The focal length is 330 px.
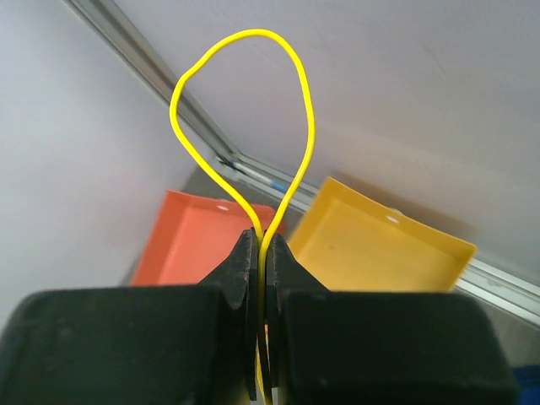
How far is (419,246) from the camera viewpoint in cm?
40.8

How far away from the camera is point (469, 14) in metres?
0.155

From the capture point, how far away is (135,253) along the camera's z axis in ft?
1.821

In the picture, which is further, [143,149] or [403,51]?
[143,149]

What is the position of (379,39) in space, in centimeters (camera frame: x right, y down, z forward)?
(6.5, -9.8, 19.8)

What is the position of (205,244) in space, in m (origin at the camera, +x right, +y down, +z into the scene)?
(-0.104, 0.066, 0.520)

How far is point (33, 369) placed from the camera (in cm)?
2.9

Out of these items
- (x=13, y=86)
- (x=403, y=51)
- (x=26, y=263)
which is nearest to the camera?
(x=403, y=51)

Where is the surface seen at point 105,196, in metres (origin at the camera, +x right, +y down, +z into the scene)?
(-0.234, -0.008, 0.465)

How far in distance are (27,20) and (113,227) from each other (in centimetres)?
27.9

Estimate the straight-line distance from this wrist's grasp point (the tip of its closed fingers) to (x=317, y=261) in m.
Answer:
0.310

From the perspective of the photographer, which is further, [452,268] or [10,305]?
[10,305]

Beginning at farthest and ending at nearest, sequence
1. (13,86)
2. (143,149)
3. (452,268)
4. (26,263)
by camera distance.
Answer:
(143,149) > (26,263) > (452,268) > (13,86)

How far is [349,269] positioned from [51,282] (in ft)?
1.334

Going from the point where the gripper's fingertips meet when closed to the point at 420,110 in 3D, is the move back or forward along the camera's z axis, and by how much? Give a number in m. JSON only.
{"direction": "forward", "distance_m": 0.085}

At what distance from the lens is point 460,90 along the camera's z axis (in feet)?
0.648

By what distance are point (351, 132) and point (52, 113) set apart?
33.0cm

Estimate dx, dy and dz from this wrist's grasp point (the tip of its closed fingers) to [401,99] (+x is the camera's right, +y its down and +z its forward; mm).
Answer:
(95, -91, 85)

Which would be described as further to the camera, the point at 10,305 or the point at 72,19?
the point at 10,305

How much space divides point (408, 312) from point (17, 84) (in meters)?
0.427

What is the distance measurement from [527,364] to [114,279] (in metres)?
0.559

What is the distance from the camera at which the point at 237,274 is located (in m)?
0.093

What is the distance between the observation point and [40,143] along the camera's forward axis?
0.372 meters

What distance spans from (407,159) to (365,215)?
0.156 metres

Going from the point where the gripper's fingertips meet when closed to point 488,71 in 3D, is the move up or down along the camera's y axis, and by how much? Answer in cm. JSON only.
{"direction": "up", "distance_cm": 8.8}

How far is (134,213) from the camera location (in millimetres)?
519

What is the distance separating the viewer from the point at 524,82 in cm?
17.0
